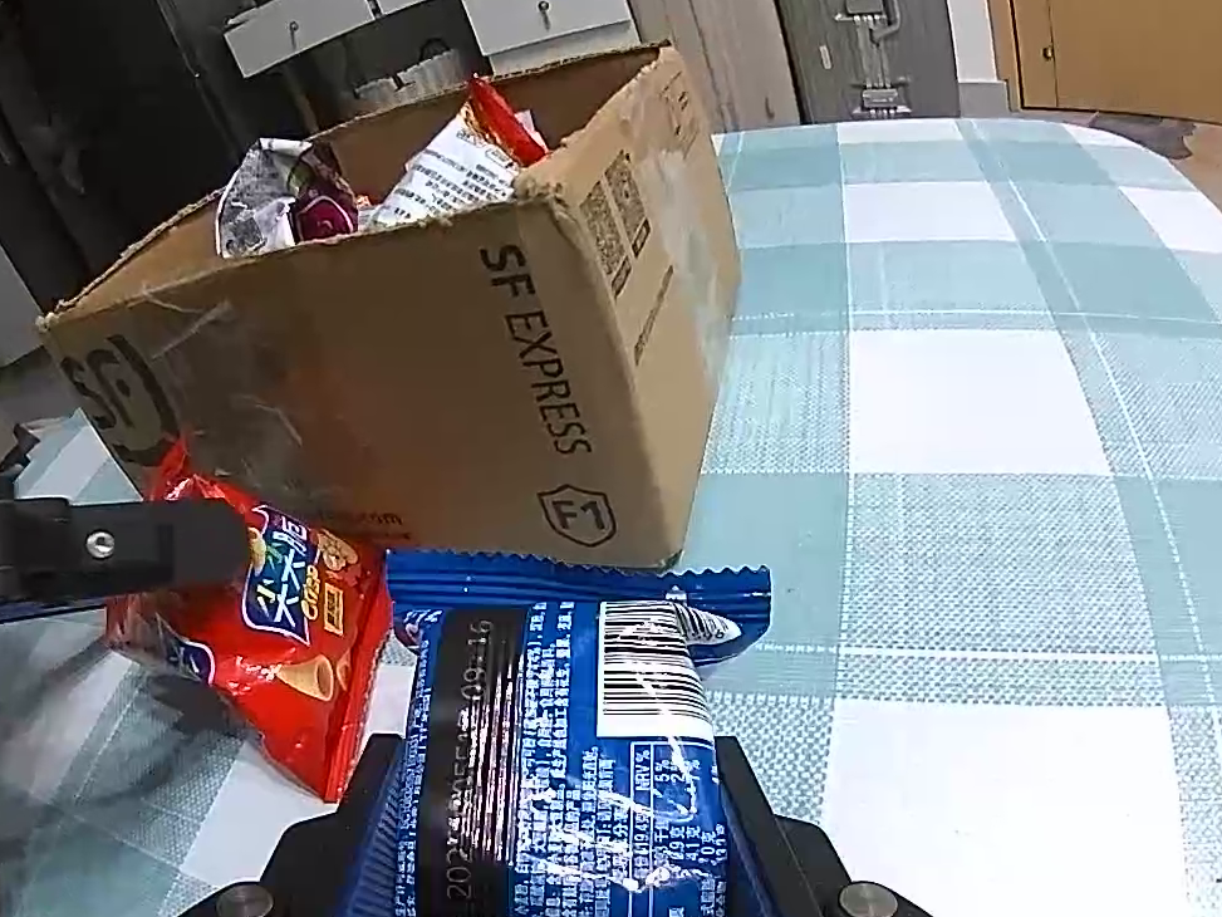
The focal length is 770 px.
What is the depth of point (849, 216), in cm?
30.4
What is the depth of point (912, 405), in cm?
20.8
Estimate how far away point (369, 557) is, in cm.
20.6
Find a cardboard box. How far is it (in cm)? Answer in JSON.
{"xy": [505, 377], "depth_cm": 15.7}
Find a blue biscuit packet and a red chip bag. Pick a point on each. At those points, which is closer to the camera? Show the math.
Blue biscuit packet: pixel (562, 813), depth ~ 9.5 cm
Red chip bag: pixel (289, 643), depth ~ 17.2 cm
Comparison: 9.5 < 17.2
Answer: blue biscuit packet
